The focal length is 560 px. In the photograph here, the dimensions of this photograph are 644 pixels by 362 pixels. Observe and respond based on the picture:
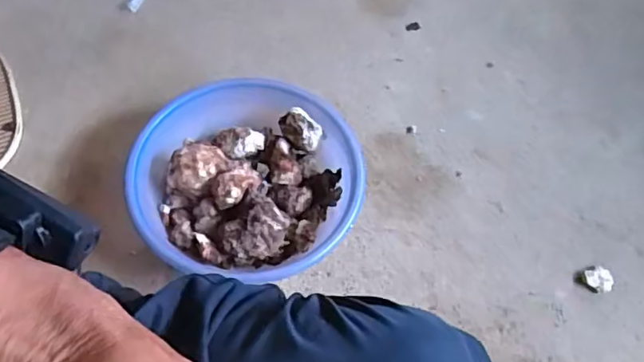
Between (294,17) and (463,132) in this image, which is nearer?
(463,132)

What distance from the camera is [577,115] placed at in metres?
0.919

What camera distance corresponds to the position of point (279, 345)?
0.967 ft

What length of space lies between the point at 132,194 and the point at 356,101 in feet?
1.273

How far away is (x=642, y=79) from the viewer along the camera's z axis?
100.3cm

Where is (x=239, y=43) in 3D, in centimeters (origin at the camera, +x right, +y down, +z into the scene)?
(-14.3, -23.9, 96.4)

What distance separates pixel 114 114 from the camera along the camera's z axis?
892 mm

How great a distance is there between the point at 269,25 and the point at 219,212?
0.401m

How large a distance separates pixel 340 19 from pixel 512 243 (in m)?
0.488

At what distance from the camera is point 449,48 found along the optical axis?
3.188 feet

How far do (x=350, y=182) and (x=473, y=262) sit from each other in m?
0.208

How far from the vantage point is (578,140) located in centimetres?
89.5

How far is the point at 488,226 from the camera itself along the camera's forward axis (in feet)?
2.679

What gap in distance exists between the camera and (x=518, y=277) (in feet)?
2.577

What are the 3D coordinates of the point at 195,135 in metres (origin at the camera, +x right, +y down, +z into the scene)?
(-0.189, -0.067, 0.826)

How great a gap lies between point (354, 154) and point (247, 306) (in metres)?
0.499

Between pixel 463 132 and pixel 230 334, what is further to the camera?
pixel 463 132

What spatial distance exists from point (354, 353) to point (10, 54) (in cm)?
89.5

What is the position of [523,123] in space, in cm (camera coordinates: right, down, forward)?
(32.6, -9.2, 90.5)

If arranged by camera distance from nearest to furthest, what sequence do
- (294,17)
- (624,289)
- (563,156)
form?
(624,289) < (563,156) < (294,17)

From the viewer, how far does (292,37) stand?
97.1 cm

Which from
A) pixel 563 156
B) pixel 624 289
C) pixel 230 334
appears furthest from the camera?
pixel 563 156

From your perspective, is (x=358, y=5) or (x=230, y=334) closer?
(x=230, y=334)
